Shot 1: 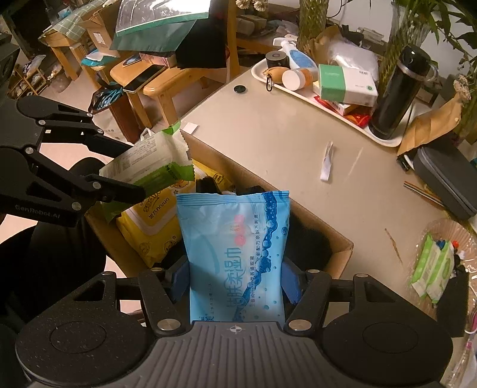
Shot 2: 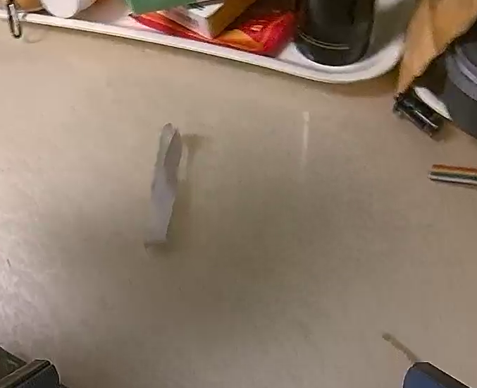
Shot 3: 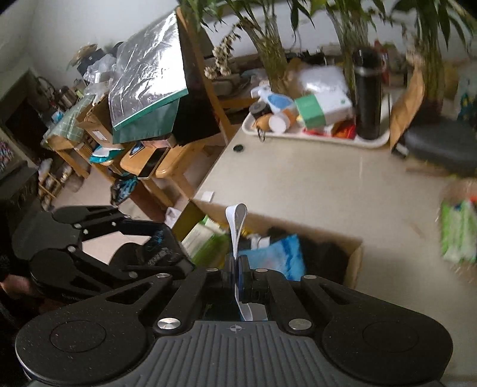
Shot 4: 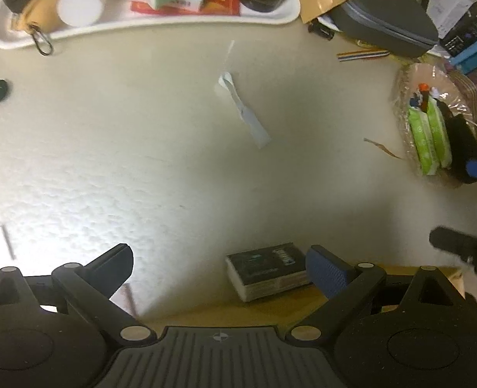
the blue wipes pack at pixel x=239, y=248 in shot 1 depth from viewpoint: 5.2 inches.
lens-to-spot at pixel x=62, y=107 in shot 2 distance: 16.3 inches.
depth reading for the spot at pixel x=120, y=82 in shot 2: 16.7 inches.
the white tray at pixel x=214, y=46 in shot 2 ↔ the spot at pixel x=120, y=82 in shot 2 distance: 3.2 inches.
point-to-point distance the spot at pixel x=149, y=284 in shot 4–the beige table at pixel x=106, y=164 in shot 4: 5.0 inches.
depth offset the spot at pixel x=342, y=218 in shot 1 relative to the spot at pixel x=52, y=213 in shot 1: 10.5 inches.
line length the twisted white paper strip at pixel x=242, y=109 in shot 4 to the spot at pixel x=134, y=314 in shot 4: 9.4 inches.
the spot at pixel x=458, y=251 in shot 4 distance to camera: 6.0 inches.
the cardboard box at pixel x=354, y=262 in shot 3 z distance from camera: 8.6 inches.
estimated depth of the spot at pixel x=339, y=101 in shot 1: 16.6 inches.
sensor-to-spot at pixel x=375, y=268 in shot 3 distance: 13.1 inches.
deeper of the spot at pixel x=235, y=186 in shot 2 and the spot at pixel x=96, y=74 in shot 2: The spot at pixel x=96, y=74 in shot 2.
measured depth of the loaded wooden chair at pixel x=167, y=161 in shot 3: 30.7 inches.
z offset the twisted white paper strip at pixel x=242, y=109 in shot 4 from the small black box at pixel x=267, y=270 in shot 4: 2.0 inches.
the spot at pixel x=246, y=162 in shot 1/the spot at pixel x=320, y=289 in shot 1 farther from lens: The spot at pixel x=246, y=162 in shot 1.
